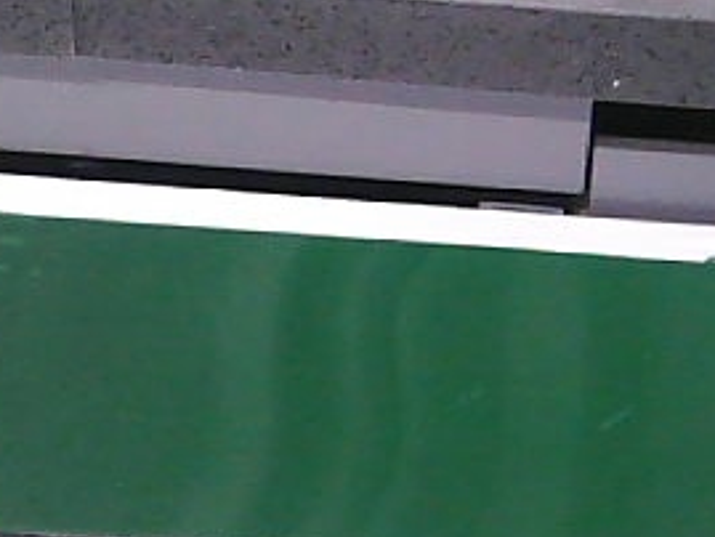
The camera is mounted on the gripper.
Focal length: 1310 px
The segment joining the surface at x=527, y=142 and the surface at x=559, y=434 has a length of 29 cm.
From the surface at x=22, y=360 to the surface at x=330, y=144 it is 28 cm.
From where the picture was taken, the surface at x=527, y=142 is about 58 cm away.
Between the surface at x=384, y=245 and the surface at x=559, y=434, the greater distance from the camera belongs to the surface at x=384, y=245.
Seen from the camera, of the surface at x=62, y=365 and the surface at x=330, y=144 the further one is the surface at x=330, y=144.
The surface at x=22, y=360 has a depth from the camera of 34 cm.
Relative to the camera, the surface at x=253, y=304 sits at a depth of 37 cm.
